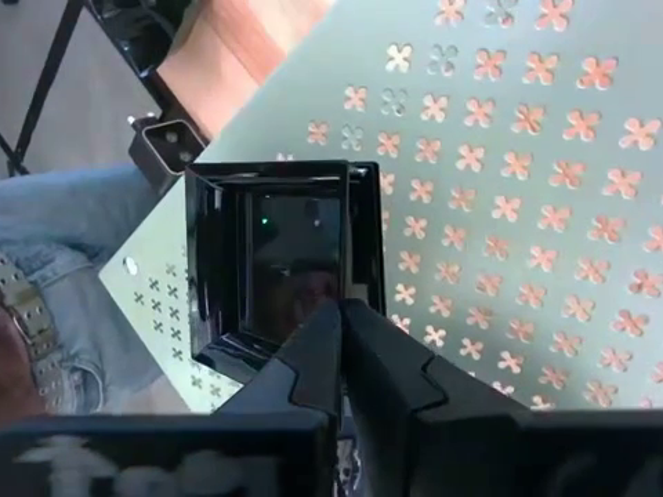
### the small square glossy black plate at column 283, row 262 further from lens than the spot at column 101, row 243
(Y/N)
N

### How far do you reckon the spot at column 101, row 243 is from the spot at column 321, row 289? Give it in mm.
It's about 527 millimetres.

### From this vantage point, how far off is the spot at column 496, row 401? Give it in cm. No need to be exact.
The camera is 6 centimetres from the spot at column 496, row 401.

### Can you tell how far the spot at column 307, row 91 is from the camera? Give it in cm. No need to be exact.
Close to 13 centimetres.

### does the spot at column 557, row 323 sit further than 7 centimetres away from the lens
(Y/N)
Y

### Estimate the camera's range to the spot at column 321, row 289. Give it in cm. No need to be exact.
It's roughly 14 centimetres from the lens.

